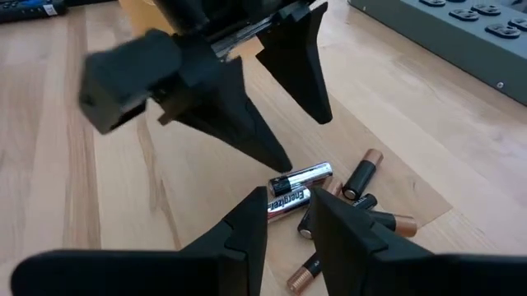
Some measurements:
If the grey power strip at (482, 46) and the battery at (310, 176) swapped places, would the grey power strip at (482, 46) end up farther right in the picture?
Answer:
No.
After rotating the photo 90 degrees counterclockwise, is the grey power strip at (482, 46) lower or higher than the battery at (310, 176)?
Answer:
Higher.
Looking from the bottom of the picture upward, is the grey power strip at (482, 46) seen later than the battery at (310, 176)?
Answer:
Yes.
Relative to the battery at (310, 176), does the grey power strip at (482, 46) belong to the foreground or the background of the shot?
Answer:
The background.
